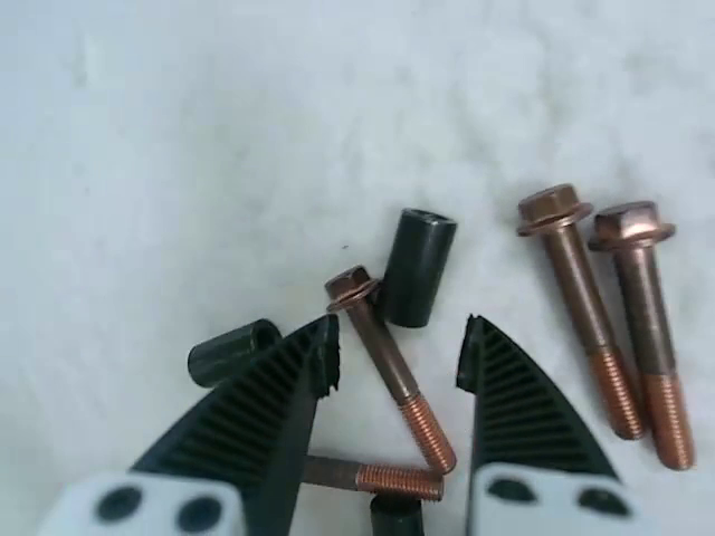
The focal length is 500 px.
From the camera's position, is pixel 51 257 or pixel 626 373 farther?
pixel 51 257

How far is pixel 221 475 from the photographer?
0.084 meters

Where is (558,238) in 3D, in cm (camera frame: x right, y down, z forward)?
(5.2, -0.8, 13.7)

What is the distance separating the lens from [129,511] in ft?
0.239

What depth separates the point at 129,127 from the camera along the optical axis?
0.676 feet

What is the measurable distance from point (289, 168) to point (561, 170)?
3.56 inches

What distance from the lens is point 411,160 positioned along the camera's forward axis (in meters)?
0.163

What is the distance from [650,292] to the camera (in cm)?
13.2

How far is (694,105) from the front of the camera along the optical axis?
0.438 ft

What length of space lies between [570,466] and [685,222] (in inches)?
3.49

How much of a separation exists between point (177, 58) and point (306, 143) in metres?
0.064

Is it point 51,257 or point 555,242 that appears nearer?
point 555,242

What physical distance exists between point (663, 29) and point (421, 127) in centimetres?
6.9

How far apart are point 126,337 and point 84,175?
0.074m

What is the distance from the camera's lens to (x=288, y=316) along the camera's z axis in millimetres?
191

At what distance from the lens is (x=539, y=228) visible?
137 millimetres

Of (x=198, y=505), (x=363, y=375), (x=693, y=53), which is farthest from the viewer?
(x=363, y=375)

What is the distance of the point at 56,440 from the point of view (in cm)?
25.7

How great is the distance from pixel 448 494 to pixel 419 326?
0.209ft

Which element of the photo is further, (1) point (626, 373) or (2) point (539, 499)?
(1) point (626, 373)

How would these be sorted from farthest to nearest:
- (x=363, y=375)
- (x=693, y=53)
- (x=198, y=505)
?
(x=363, y=375), (x=693, y=53), (x=198, y=505)

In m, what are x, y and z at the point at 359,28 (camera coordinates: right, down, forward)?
(-0.002, -0.077, 0.163)

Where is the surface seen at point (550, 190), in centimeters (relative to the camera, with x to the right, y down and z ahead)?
(5.2, -2.2, 14.3)
